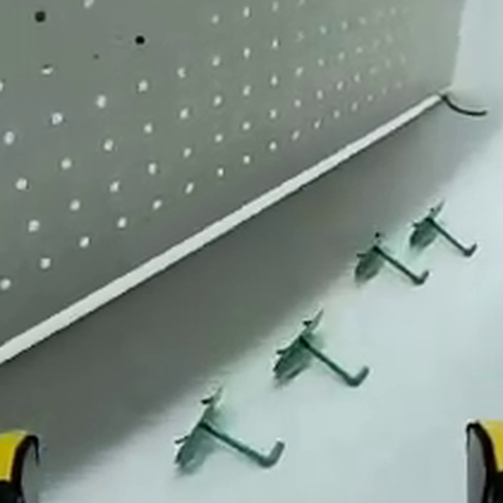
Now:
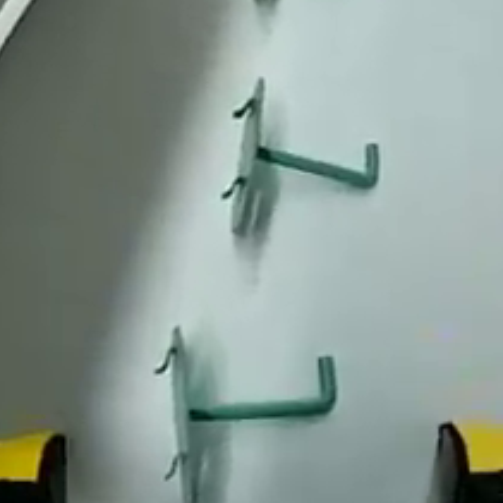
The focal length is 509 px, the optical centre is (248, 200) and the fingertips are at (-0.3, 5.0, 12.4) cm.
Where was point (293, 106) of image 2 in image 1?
[337, 335]
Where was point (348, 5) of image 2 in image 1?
[404, 297]
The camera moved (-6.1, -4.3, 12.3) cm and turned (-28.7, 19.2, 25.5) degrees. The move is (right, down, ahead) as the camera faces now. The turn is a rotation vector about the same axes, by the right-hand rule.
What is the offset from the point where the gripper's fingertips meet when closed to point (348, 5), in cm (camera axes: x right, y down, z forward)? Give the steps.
In image 1: (404, 297)
Lens distortion: noticeable, but triangulation still works here
With the camera's turn undone = (404, 297) rotated by (28.7, -19.2, -25.5) degrees = (203, 3)
Disparity in x = 203 - 348 = -145 px
Pixels from centre = 203 - 248 = -45 px
Depth = (focal length * move right - pixels from centre * move ahead) / disparity = (509 * (-6.1) - (-45) * 12.3) / (-145) = (-3104.9 - (-553.5)) / (-145) = -2551.4 / (-145) = 17.6 cm
Right of the camera: about 3.7 cm
Down from the camera: about -7.2 cm
Offset = (right, down, depth) - fingertips = (3.7, -7.2, 17.6) - (-0.3, 5.0, 12.4) = (4.0, -12.2, 5.2) cm
Between the fingers? no
